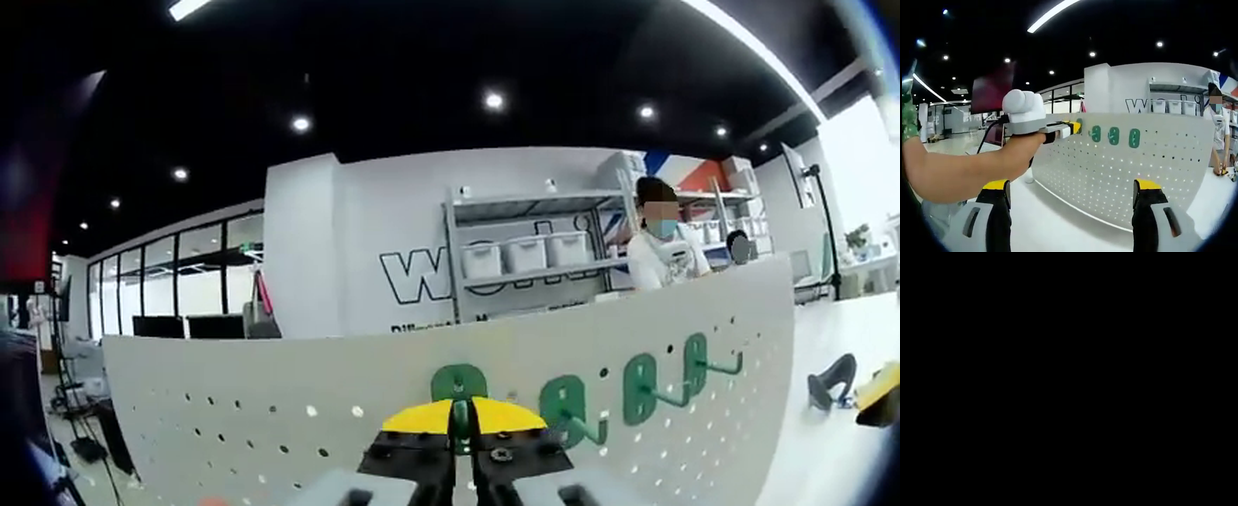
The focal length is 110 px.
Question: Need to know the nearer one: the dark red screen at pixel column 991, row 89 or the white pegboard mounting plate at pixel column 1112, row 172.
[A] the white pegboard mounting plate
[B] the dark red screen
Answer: A

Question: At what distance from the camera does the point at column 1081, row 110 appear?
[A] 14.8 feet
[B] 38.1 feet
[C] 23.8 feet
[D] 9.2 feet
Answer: D

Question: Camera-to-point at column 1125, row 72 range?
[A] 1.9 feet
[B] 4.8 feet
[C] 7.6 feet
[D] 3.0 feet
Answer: C

